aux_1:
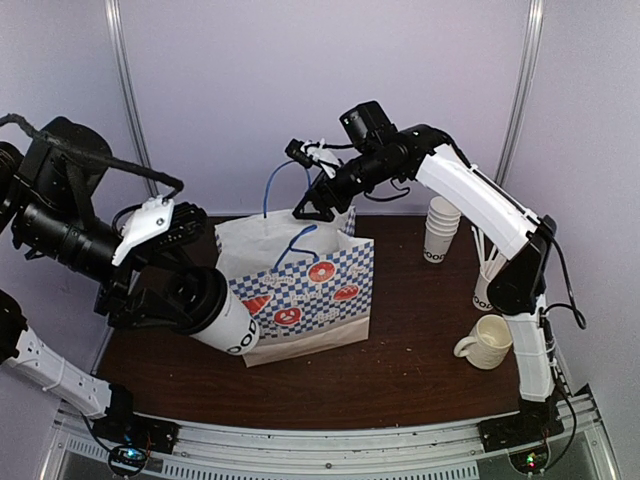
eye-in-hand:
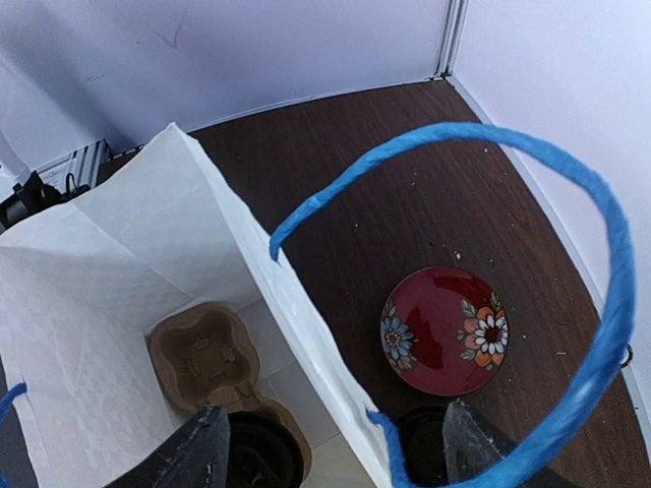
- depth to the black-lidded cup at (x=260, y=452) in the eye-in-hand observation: 8.7 inches.
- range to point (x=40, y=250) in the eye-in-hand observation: 6.5 inches.
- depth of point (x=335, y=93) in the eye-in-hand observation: 25.7 inches.
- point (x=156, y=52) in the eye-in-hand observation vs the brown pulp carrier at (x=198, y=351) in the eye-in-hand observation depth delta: 3.9 inches.
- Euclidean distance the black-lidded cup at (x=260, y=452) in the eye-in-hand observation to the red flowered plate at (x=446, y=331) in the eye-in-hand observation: 9.9 inches.
